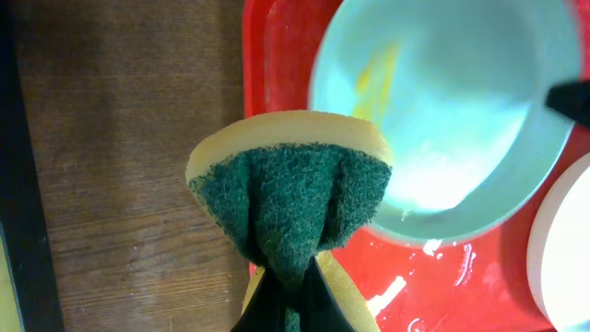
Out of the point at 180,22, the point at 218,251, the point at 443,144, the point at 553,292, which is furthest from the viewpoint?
the point at 553,292

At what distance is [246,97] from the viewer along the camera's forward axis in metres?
0.178

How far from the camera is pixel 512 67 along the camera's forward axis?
0.685 ft

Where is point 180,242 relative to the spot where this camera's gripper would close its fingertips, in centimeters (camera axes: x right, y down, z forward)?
(-7.2, 1.3, 9.2)

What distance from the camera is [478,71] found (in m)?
0.203

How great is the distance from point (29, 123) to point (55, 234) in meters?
0.064

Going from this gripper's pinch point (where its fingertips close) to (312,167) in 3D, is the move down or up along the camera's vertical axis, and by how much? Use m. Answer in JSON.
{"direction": "up", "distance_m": 0.034}

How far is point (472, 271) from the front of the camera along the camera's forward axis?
0.797 feet

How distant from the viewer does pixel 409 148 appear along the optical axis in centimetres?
20.8

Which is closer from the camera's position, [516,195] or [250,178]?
[250,178]

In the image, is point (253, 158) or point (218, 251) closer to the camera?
point (253, 158)

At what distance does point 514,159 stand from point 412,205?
0.089m

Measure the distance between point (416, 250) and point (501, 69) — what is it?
0.470 ft

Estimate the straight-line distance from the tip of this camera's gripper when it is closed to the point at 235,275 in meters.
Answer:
0.117

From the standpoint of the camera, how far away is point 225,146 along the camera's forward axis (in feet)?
0.234

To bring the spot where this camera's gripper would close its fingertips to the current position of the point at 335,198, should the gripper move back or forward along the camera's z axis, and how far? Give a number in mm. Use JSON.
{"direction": "back", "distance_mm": 19}

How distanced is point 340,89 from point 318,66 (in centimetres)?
2.0

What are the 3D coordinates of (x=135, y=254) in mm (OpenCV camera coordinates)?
(-99, 53, 182)

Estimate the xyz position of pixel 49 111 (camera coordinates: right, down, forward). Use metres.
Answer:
(-0.135, -0.030, 0.161)

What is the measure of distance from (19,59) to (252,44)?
12.1 centimetres

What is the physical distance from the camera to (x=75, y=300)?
17.7 cm

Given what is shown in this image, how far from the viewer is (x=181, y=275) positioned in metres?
0.190

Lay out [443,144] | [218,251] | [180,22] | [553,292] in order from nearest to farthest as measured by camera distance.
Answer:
1. [180,22]
2. [218,251]
3. [443,144]
4. [553,292]

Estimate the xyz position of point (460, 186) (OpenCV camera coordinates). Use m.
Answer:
(0.125, 0.015, 0.227)

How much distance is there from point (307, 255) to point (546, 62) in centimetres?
23.9

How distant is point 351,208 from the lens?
7.7 cm
